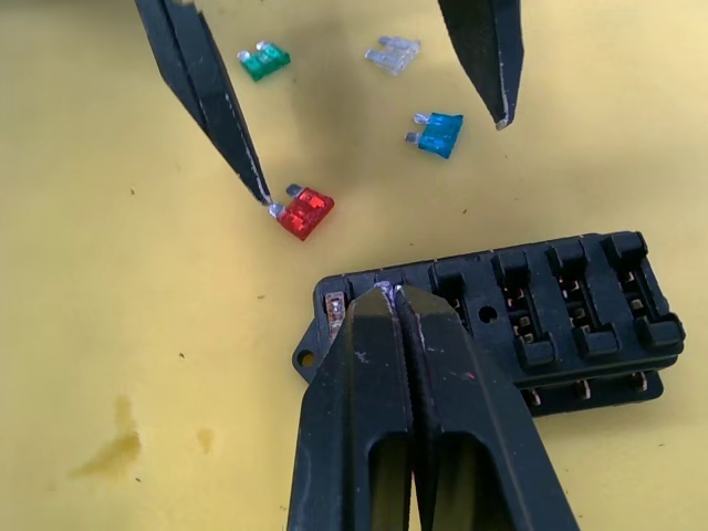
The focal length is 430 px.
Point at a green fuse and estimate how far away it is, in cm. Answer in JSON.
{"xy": [264, 64], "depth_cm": 18.3}
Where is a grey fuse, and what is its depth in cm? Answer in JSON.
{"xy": [394, 52], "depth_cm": 18.7}
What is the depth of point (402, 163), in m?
0.17
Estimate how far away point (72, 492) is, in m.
0.12
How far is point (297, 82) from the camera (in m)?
0.18
